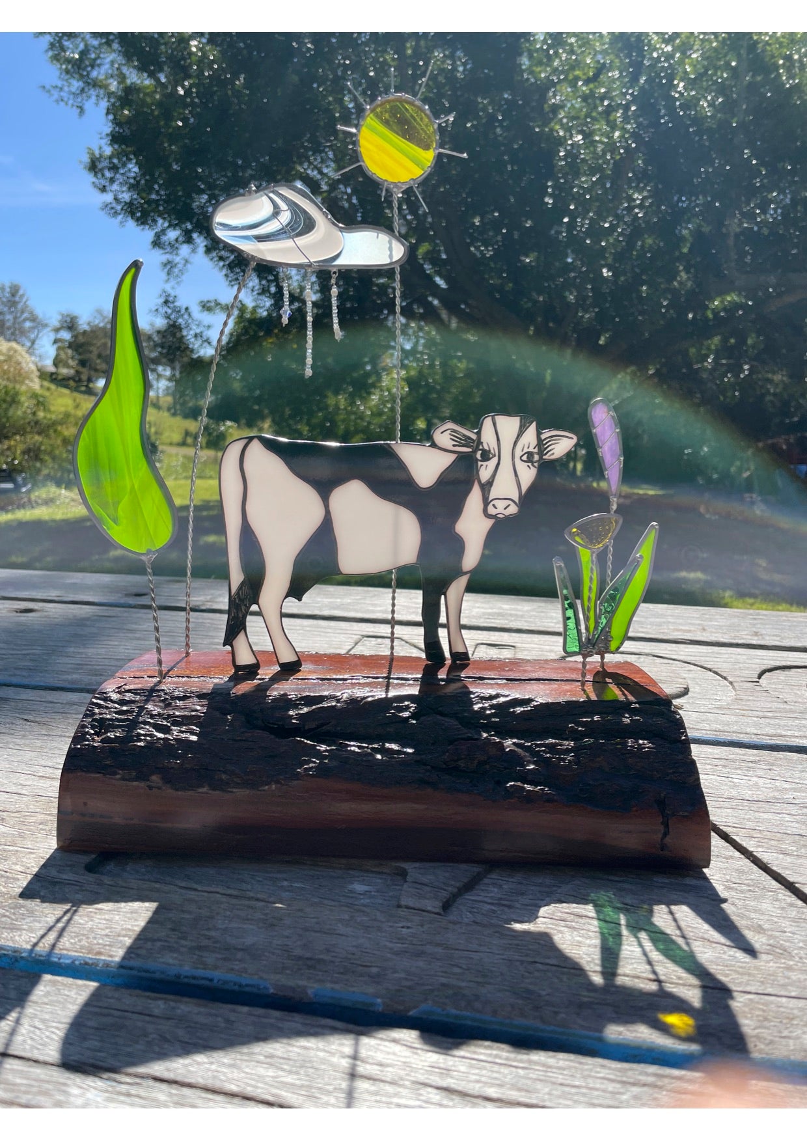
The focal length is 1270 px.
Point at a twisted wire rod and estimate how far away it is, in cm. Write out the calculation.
Pixel: (199, 448)
Edges: (185, 653), (250, 259)
Apparent span = sqrt((250 - 185)**2 + (653 - 259)**2) = 399 px
Actual span ~ 18.4 cm
Distance from the camera = focal length * actual span / apparent span = 1270 * 18.4 / 399 = 58.6 cm
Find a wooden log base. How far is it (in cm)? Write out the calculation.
Pixel: (386, 761)
Edges: (66, 757), (696, 770)
Apparent span = sqrt((696 - 66)**2 + (770 - 757)**2) = 630 px
Actual span ~ 26.0 cm
Distance from the camera = focal length * actual span / apparent span = 1270 * 26.0 / 630 = 52.4 cm
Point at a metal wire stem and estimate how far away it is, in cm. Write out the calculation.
Pixel: (397, 439)
Edges: (387, 689), (397, 193)
Apparent span = sqrt((397 - 387)**2 + (689 - 193)**2) = 496 px
Actual span ~ 23.0 cm
Distance from the camera = focal length * actual span / apparent span = 1270 * 23.0 / 496 = 58.9 cm
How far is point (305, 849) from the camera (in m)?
0.52
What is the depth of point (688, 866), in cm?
51.1
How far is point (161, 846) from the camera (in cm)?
52.1
